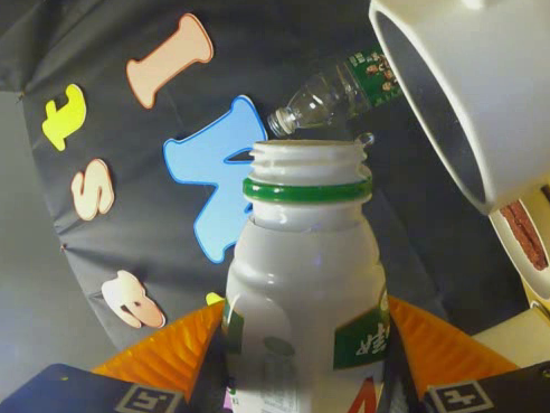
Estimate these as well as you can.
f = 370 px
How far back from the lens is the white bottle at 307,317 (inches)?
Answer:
Looks like 3.7 in.
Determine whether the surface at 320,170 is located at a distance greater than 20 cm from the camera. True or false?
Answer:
False
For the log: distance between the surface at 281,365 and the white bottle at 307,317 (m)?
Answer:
Roughly 0.022 m.
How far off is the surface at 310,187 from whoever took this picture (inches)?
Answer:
I'd estimate 3.6 in.
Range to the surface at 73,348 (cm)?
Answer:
Approximately 133.8 cm.
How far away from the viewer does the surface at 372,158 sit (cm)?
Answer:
68.9 cm or so.
